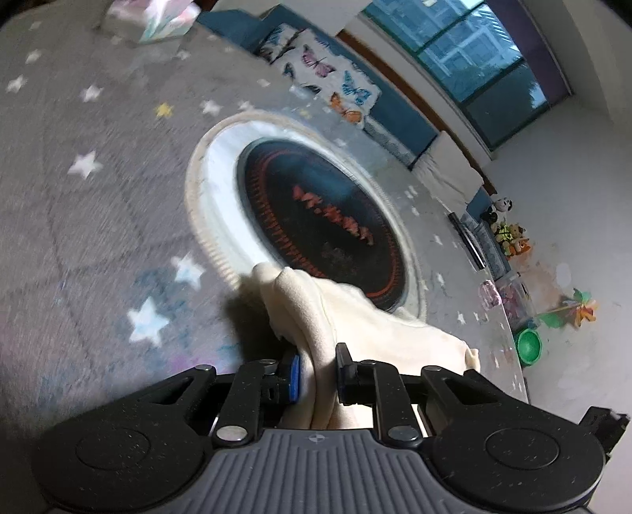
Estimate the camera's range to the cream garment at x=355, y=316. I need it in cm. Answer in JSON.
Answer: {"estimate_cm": 21.0}
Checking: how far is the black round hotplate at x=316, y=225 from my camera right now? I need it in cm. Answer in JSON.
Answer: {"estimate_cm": 28.3}
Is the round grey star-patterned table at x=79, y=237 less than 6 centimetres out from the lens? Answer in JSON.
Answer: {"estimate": false}
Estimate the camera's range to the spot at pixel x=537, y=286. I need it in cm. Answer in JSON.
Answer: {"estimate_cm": 178.2}
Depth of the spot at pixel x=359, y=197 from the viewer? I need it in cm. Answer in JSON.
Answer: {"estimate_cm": 38.2}
